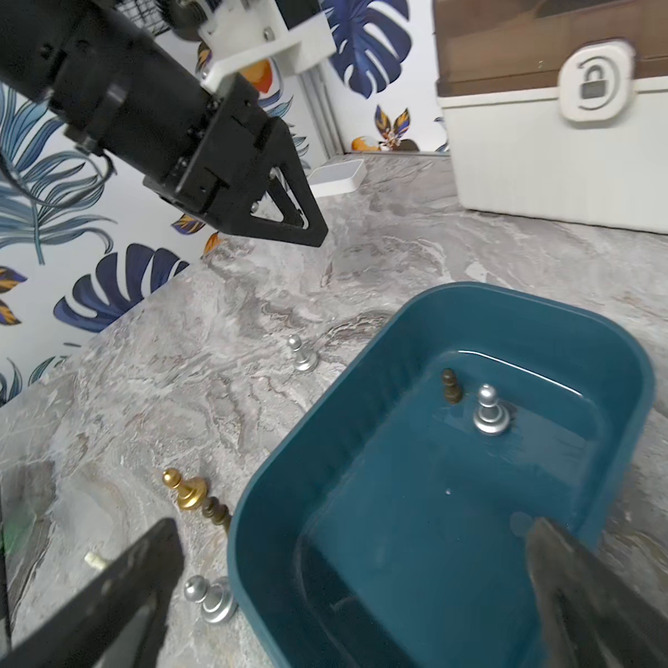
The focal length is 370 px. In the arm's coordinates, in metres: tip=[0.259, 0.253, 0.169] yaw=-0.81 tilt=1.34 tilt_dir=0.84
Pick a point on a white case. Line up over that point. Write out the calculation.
White case: pixel (649, 161)
Where the gripper would land: below the picture
Gap right in the picture: about 0.229 m
Gap up in the picture: about 0.286 m
Picture right, in the arm's axes = (cos(yaw), sin(yaw)) = (cos(-0.81), sin(-0.81)) = (0.689, -0.724)
Picture up, in the arm's axes = (-sin(yaw), cos(yaw)) = (0.724, 0.689)
Move = gap right * picture right + gap up * picture up = 0.229 * (0.689, -0.724) + 0.286 * (0.724, 0.689) = (0.365, 0.031) m
Goal = tip + move = (0.259, 0.253) + (0.365, 0.031) = (0.624, 0.284) m
Length of the move = sqrt(0.365^2 + 0.031^2) = 0.366 m
Lined up already (within 0.02 m)? 0.366 >= 0.02, so no
